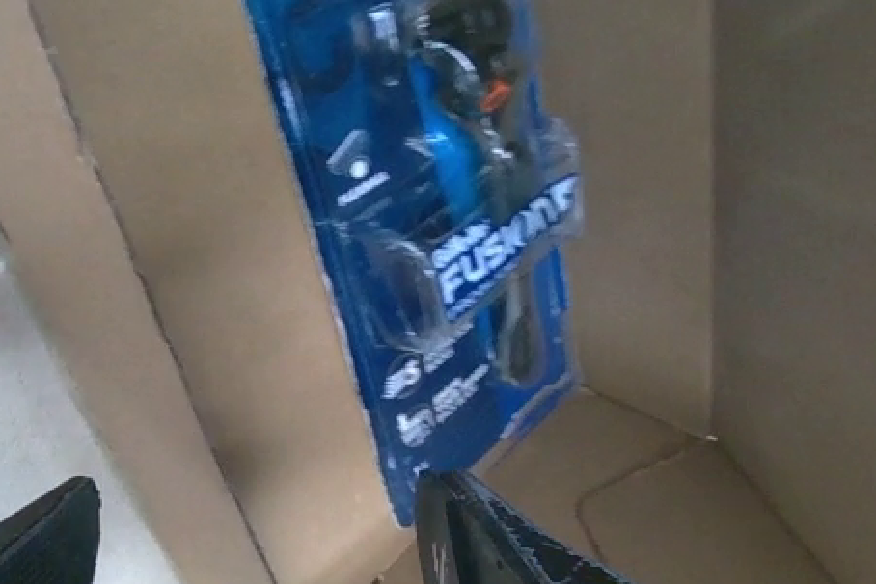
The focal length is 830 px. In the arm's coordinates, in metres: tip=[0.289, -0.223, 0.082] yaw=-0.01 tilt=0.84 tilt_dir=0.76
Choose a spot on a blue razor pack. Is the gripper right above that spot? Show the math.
Blue razor pack: at (390, 12)
Spot straight below the gripper: (106, 384)
Error right in the picture ≈ 0.089 m
Error up in the picture ≈ 0.088 m
Picture right, in the arm's axes = (cos(yaw), sin(yaw)) = (cos(-0.01), sin(-0.01)) = (1.000, -0.010)
Picture up, in the arm's axes = (-sin(yaw), cos(yaw)) = (0.010, 1.000)
Move = error right * picture right + error up * picture up = 0.089 * (1.000, -0.010) + 0.088 * (0.010, 1.000) = (0.090, 0.087) m
New position = tip + move = (0.289, -0.223) + (0.090, 0.087) = (0.379, -0.136) m
Distance to move = sqrt(0.090^2 + 0.087^2) = 0.125 m
Lined up (within 0.02 m)? 0.125 >= 0.02, so no
